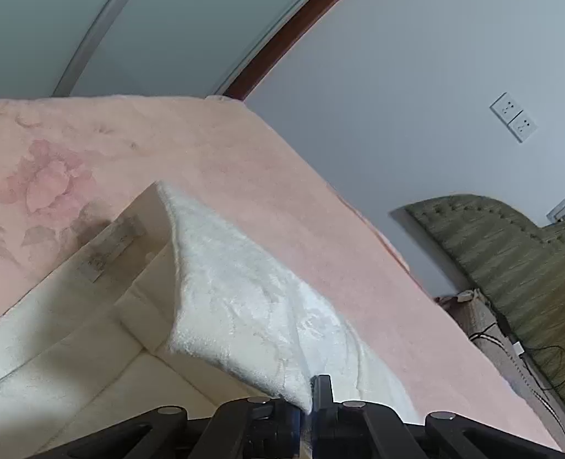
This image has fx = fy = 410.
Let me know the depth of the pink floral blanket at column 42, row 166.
Approx. 0.242 meters.
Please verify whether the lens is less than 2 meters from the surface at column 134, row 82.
Yes.
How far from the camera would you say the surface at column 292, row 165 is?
Approx. 0.660 meters.
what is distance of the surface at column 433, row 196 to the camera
Approx. 1.433 meters.
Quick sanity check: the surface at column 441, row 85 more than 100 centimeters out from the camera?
Yes.
